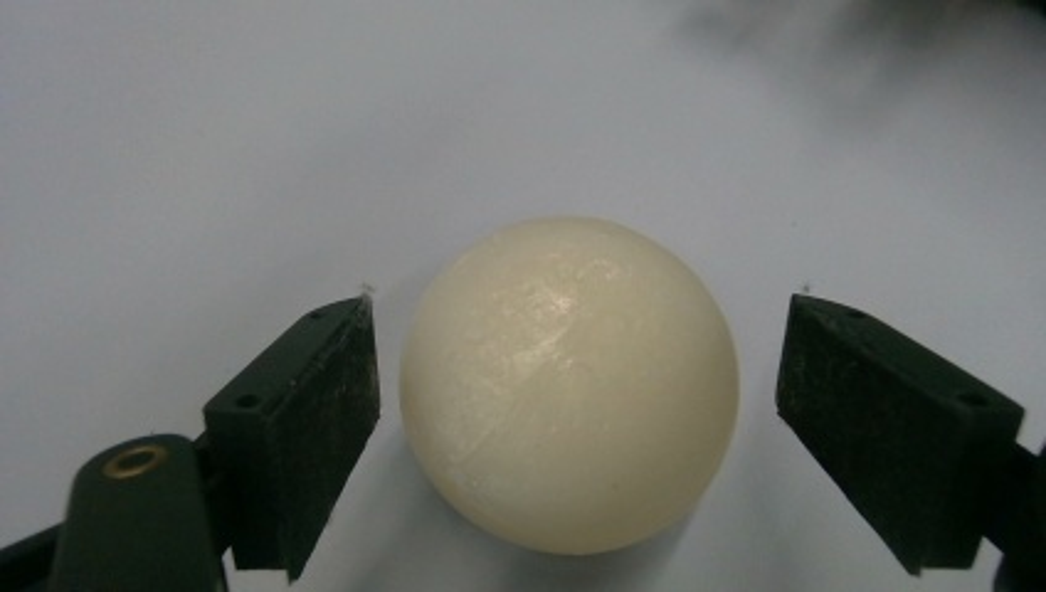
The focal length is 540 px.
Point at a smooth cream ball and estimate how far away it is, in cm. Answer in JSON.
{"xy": [568, 373], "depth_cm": 9.5}
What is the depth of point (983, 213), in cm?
15.9
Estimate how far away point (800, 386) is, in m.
0.092
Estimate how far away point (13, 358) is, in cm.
13.2
